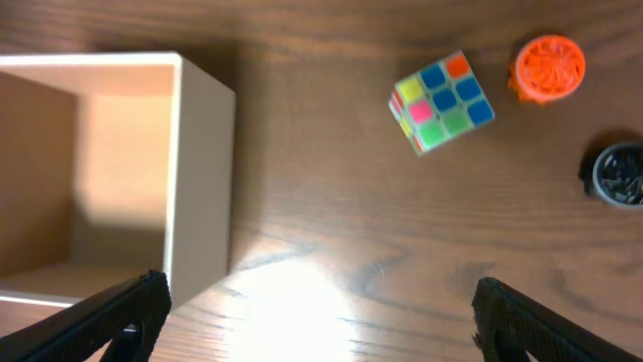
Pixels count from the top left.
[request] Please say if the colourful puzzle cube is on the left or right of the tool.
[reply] right
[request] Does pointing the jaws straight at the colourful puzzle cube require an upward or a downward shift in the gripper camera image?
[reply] up
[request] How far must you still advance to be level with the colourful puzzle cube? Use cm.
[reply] about 17.3 cm
